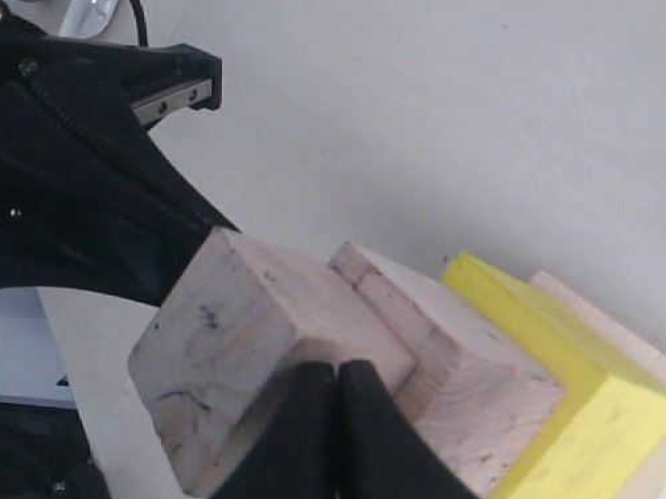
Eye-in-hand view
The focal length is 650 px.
The surface at (x=593, y=62) sits 35 cm from the camera.
The distance between the lens and the surface at (x=612, y=355) is 19 cm.
Relative to the camera, the surface at (x=258, y=36) sits at a depth of 61 cm.
The z-distance from the camera to the surface at (x=21, y=452) is 134 cm.
From the surface at (x=21, y=452) to the surface at (x=612, y=355) it is 140 cm.
